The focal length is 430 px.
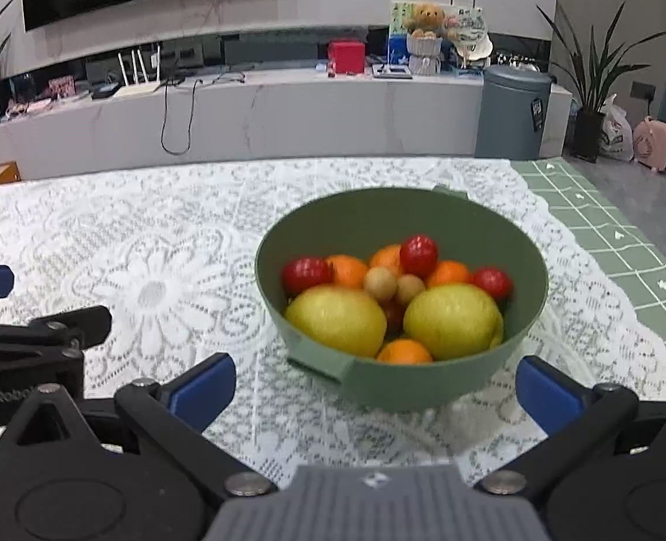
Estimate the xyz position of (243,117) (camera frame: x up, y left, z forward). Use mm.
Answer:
(574, 347, 1560)

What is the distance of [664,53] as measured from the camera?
154.5cm

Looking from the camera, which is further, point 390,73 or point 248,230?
point 390,73

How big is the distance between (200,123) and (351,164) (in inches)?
46.54

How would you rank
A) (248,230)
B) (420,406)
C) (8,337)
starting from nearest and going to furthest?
1. (8,337)
2. (420,406)
3. (248,230)

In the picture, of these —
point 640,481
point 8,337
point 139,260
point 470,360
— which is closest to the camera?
point 640,481

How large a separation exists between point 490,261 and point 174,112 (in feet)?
5.04

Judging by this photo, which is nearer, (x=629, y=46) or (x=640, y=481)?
(x=640, y=481)

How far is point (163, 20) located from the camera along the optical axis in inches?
60.30

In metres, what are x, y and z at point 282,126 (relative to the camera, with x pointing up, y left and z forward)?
(0.542, 0.200, 1.587)

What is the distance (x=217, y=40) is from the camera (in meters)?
1.64

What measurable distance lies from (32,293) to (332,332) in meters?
0.34

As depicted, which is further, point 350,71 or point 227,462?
point 350,71

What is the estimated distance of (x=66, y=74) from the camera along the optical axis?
1.68 m

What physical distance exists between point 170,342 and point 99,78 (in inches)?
73.50

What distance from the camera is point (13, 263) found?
0.43m

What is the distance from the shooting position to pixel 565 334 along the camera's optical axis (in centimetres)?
32.2

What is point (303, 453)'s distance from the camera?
10.04 inches

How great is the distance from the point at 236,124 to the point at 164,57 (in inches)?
19.60

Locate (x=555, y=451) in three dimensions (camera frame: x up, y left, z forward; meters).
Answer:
(-0.031, -0.036, 0.062)

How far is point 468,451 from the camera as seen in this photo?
9.82 inches

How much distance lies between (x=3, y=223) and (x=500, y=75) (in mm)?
1438

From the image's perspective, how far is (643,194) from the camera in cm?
142.1
